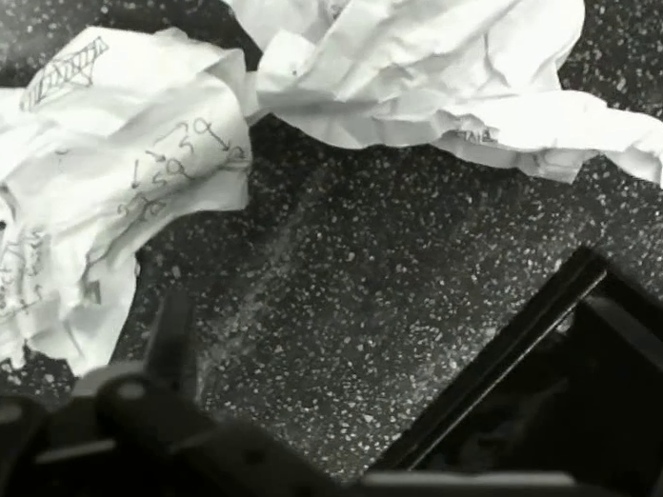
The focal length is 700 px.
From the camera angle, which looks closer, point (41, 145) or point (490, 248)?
point (41, 145)

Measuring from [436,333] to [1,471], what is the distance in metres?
0.234

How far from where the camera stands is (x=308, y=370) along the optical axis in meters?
0.300

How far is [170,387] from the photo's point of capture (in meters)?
0.121

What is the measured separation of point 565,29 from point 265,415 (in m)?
0.191

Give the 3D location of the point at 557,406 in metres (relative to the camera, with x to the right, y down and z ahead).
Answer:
(0.096, 0.068, 0.318)

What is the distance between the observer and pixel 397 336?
30.3cm

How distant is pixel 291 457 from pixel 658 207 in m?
0.257

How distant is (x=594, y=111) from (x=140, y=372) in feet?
0.523

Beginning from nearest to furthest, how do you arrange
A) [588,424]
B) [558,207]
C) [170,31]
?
[170,31], [558,207], [588,424]

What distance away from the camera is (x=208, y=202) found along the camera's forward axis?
21.9 centimetres

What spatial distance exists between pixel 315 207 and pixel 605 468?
0.194 m

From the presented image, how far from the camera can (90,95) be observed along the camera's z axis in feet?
0.607

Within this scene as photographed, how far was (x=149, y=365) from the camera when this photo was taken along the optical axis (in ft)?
0.407

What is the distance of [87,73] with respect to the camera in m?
0.192

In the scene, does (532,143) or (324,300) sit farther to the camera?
(324,300)

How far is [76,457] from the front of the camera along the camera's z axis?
10.7cm

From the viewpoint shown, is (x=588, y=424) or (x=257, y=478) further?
(x=588, y=424)

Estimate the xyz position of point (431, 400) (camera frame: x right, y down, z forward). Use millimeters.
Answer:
(44, 68, 325)

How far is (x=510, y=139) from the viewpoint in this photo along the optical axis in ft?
0.708

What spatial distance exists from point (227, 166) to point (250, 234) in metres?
0.058

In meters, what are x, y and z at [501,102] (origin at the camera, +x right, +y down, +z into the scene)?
(0.051, -0.044, 0.216)

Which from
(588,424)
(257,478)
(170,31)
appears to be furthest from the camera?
(588,424)
